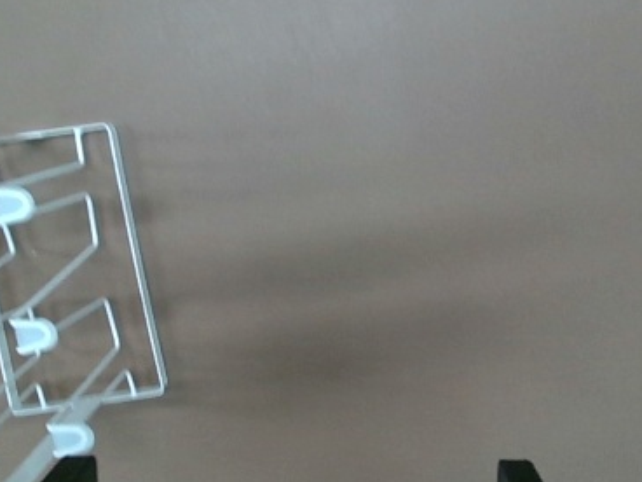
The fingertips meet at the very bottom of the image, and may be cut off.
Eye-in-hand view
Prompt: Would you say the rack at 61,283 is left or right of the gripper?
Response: left

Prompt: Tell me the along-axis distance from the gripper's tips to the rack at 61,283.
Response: 0.389 m

